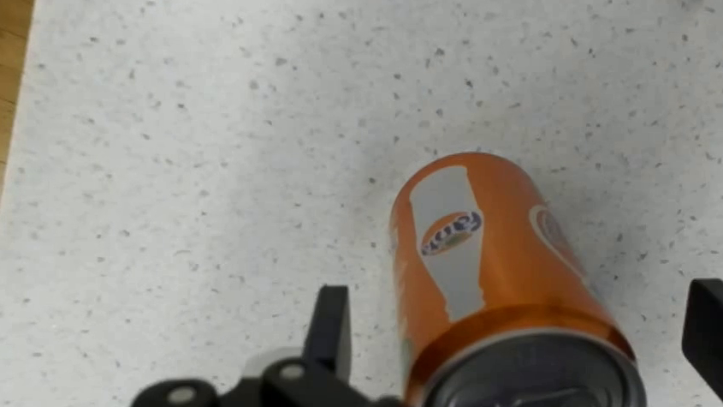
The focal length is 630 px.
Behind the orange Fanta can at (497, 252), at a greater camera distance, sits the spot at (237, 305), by 9 cm.
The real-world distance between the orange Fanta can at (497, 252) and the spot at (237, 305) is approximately 12 cm.
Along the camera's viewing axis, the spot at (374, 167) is 22 cm out.
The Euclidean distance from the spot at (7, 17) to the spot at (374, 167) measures 106 cm.
